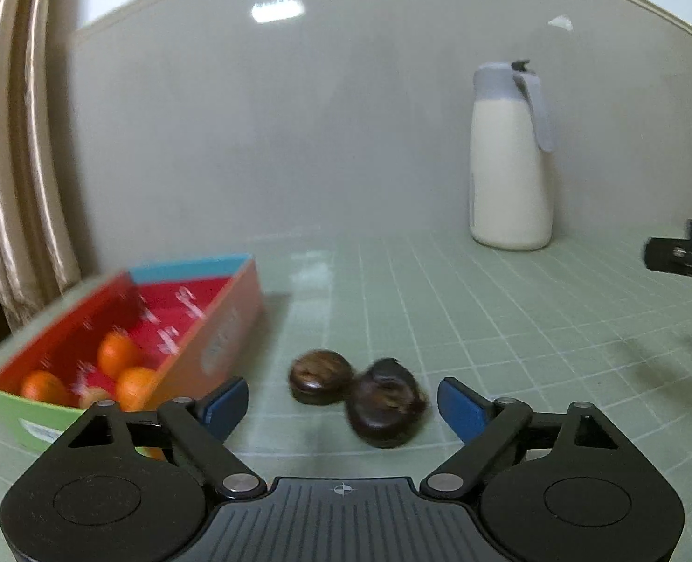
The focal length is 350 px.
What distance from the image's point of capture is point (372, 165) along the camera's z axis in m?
0.530

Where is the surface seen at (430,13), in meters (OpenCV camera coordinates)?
(0.137, -0.435, 0.429)

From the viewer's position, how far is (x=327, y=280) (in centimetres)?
40.8

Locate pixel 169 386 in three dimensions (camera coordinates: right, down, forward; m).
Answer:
(-0.094, 0.055, 0.162)

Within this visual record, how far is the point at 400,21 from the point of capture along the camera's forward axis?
1.440 feet

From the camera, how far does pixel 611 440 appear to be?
0.066 metres

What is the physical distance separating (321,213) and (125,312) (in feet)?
1.114

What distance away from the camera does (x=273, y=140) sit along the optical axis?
20.48 inches

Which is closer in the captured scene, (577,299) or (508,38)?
(577,299)

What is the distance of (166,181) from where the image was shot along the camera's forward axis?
547mm

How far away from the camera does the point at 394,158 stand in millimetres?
524

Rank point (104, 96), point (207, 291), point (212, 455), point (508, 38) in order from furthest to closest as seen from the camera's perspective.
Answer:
1. point (104, 96)
2. point (508, 38)
3. point (207, 291)
4. point (212, 455)

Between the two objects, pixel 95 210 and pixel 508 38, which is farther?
pixel 95 210

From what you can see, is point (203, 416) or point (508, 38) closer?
point (203, 416)

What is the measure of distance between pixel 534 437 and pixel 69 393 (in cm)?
32.9

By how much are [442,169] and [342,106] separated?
18.7cm

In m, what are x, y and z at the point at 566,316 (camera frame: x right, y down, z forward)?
(0.200, 0.030, 0.271)

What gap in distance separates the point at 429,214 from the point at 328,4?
0.395m

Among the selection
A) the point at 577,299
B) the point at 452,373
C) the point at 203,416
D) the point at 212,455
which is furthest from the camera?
the point at 577,299

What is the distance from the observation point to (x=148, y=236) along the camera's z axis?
584 mm

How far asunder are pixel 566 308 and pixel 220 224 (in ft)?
1.734

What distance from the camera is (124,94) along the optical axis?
1.591 feet

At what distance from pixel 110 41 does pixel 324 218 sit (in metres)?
0.579
